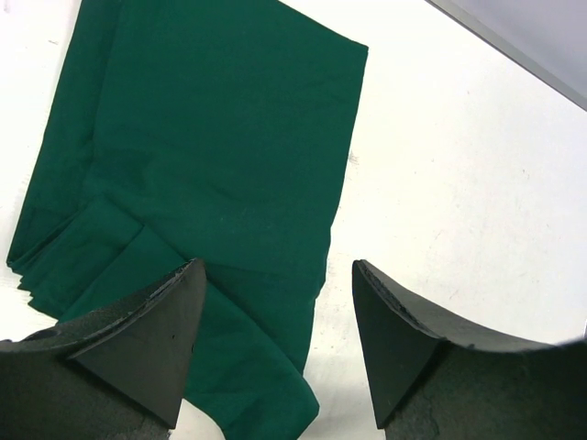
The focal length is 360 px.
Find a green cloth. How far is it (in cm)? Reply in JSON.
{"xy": [198, 133], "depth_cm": 38.5}
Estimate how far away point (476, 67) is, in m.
0.563
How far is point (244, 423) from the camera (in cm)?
41.3
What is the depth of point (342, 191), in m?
0.465
